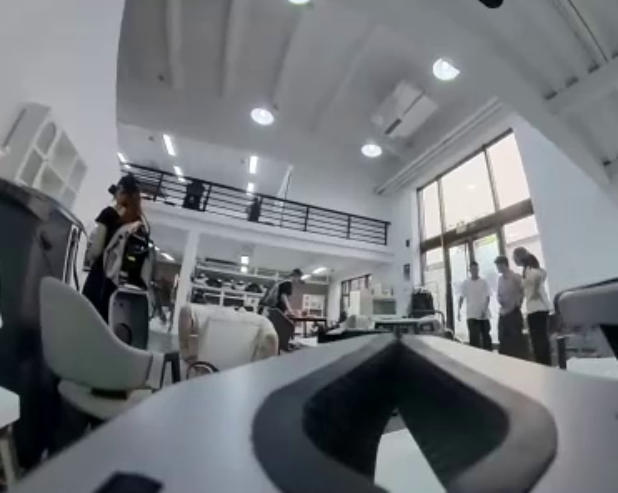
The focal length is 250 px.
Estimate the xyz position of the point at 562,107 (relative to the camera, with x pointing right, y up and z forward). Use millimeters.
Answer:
(2028, 1161, 1178)

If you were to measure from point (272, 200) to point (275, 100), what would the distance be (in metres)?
2.516

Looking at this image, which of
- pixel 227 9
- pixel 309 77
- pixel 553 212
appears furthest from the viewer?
pixel 309 77

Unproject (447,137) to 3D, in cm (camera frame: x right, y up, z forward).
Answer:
(295.9, 244.3, 462.9)

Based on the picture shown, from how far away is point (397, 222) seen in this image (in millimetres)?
6890

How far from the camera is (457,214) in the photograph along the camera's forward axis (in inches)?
197.55

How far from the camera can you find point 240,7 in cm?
362.8

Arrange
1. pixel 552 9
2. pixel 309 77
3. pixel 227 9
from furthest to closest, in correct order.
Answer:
pixel 309 77
pixel 227 9
pixel 552 9

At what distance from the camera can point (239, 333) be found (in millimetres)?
1480

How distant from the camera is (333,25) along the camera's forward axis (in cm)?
364.0

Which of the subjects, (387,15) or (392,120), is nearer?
(387,15)

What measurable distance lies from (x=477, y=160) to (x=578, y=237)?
3062 mm

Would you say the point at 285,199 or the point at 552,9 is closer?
the point at 552,9

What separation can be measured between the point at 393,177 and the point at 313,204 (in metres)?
2.374

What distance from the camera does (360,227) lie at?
712.5 centimetres

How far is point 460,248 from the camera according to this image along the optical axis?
4.812m

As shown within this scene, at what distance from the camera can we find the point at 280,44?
4.281 meters

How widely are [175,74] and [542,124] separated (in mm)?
7261

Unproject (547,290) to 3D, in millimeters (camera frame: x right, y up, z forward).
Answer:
(3433, -802, 2634)

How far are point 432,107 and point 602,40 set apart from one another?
4170 mm

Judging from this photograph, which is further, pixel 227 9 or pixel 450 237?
pixel 450 237

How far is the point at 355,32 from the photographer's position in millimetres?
3638

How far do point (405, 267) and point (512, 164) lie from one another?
366.3 cm
